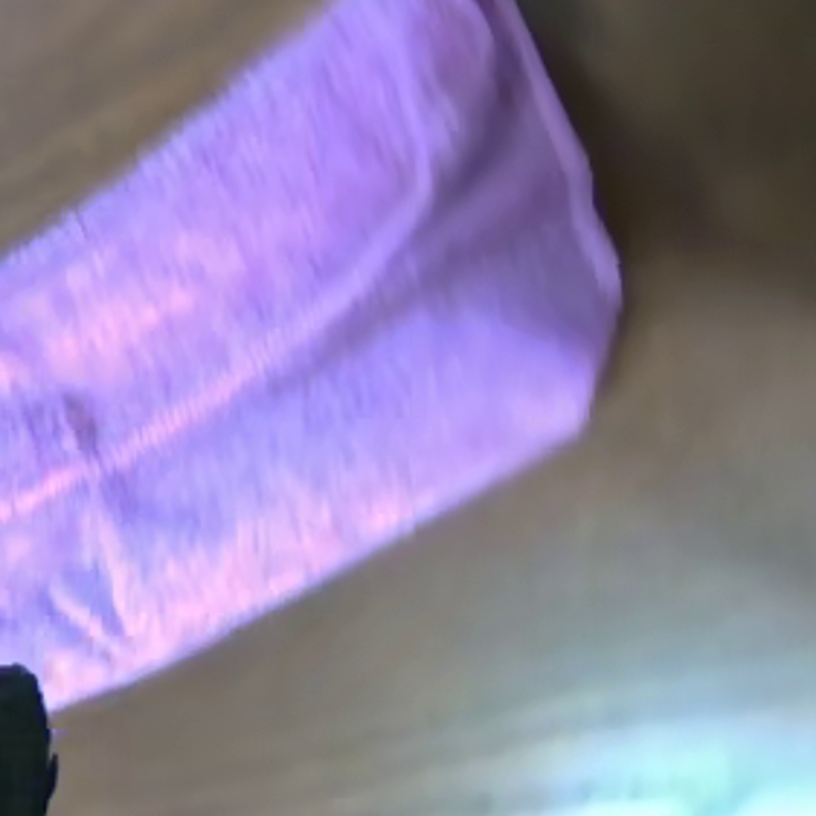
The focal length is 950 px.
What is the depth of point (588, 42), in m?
0.198
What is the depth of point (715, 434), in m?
0.187
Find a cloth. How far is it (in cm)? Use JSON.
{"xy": [164, 445], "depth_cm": 22.3}
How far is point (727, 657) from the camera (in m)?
0.186
